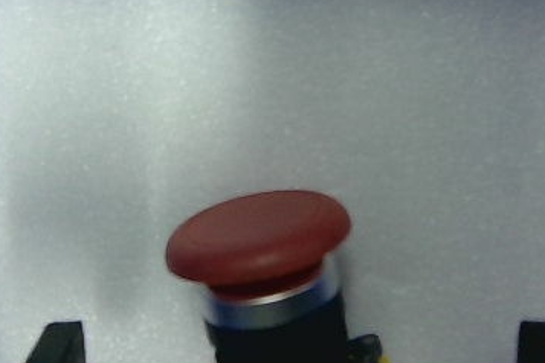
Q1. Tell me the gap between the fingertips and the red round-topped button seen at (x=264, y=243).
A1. ~3.0 cm

